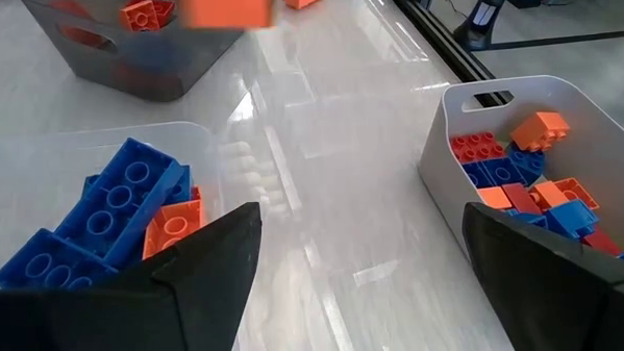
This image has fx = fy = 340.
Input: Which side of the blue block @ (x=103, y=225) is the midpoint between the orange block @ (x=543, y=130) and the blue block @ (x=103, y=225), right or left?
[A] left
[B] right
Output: B
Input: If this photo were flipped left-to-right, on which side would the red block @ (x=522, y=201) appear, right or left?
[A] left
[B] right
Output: A
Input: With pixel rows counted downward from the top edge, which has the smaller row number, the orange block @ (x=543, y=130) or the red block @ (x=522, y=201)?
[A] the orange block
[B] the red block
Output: A
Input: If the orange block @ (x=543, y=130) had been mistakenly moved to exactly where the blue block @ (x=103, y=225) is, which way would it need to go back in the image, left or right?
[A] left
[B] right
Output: B
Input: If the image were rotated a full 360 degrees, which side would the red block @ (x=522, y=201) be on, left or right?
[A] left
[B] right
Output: B
